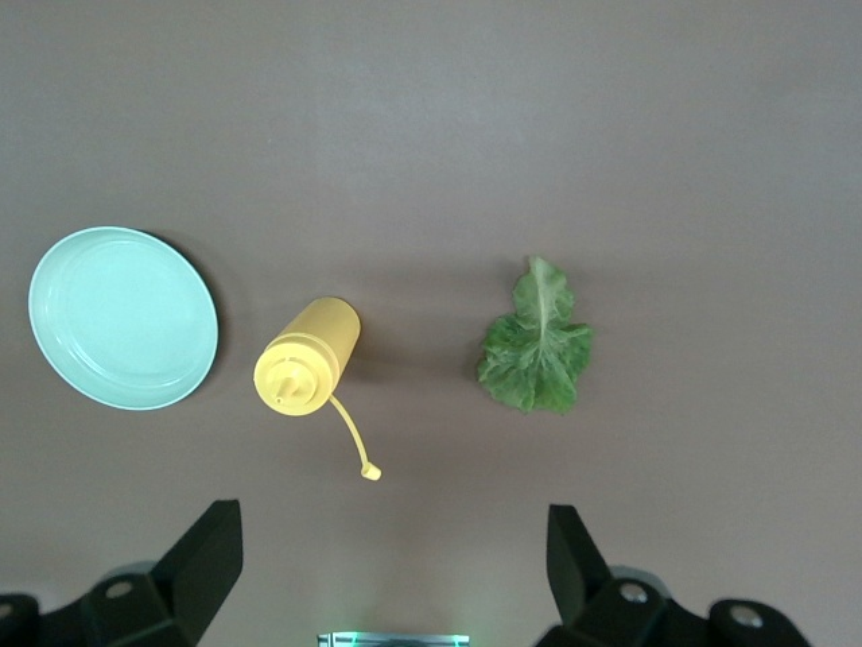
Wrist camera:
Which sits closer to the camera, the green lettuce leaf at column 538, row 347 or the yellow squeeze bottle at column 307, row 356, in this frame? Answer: the yellow squeeze bottle
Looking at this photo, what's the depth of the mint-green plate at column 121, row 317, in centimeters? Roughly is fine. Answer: 56 cm
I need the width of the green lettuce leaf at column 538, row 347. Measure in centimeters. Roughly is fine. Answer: 11 cm
